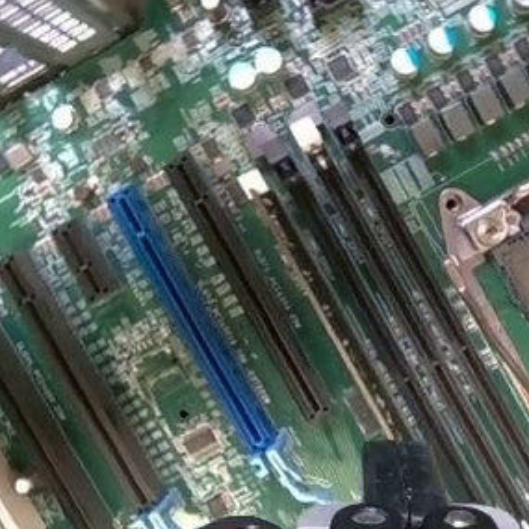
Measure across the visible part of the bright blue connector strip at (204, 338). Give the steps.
True size ≈ 8.9 cm
Endpoints: (119, 190), (267, 447)
Apparent size = √((267 - 119)² + (447 - 190)²) = 297 px
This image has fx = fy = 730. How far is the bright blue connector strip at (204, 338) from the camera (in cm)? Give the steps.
Depth = focal length × true size / apparent size = 730 × 8.9 / 297 = 21.9 cm
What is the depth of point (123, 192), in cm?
22.0
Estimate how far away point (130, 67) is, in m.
0.227
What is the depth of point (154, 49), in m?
0.227
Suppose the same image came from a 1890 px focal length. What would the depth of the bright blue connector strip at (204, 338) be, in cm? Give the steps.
Depth = focal length × true size / apparent size = 1890 × 8.9 / 297 = 56.6 cm
